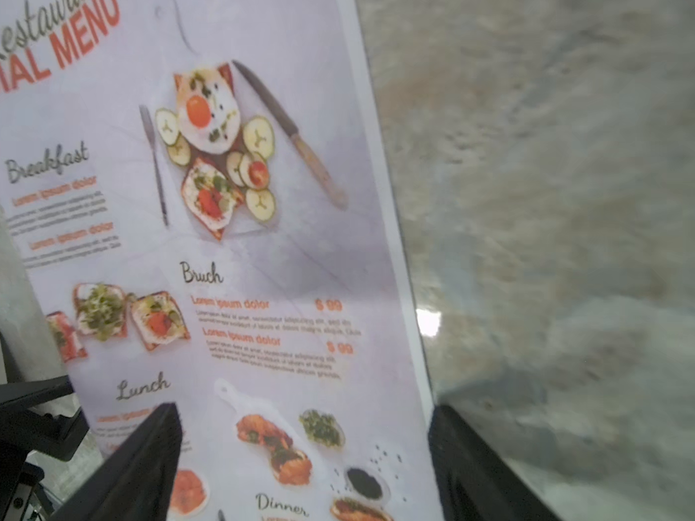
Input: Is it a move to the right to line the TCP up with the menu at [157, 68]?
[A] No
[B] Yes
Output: A
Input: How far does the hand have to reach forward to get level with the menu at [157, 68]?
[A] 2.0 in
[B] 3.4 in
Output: A
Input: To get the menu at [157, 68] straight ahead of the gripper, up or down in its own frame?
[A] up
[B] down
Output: A
